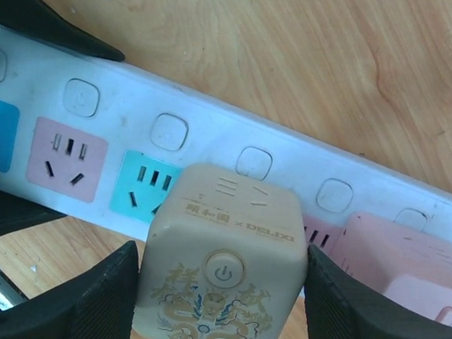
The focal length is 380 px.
Q: Pick whichever of the beige cube plug and the pink adapter is closer to the fingertips. Tell me briefly.
A: The beige cube plug.
